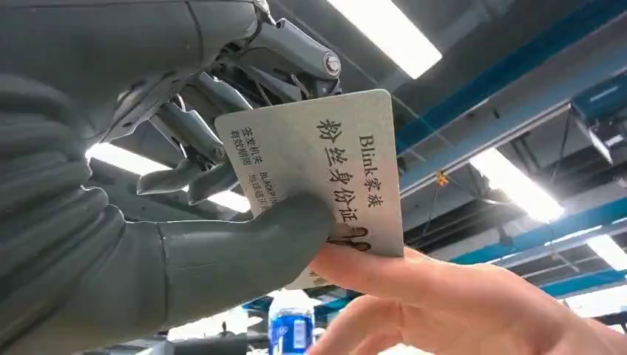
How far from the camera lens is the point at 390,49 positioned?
1549mm

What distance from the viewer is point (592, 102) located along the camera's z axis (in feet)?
5.207

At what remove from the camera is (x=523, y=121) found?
200.2cm
